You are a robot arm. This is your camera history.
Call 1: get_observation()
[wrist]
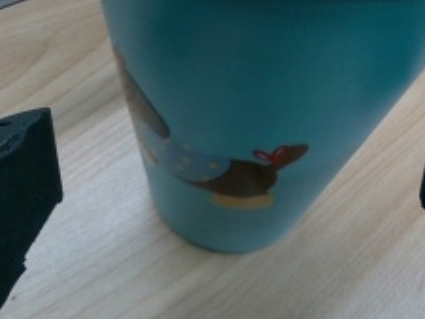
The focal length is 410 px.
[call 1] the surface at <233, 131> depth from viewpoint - 8.0 cm
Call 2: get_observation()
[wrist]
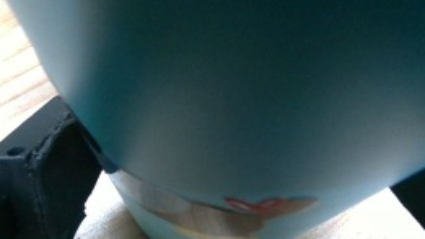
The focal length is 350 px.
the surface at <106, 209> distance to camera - 11.2 cm
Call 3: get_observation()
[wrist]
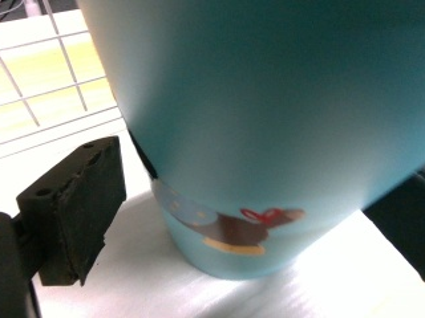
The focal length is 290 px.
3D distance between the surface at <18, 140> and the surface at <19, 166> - 5.5 cm
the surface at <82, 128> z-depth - 19.5 cm
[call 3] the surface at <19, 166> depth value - 14.9 cm
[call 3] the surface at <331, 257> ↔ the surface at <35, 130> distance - 19.6 cm
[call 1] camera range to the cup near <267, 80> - 6.7 cm
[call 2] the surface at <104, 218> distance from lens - 11.0 cm
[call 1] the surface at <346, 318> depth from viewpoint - 13.7 cm
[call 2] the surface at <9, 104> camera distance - 12.9 cm
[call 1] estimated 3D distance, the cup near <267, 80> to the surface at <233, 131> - 1.6 cm
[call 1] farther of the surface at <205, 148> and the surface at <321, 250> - The surface at <321, 250>
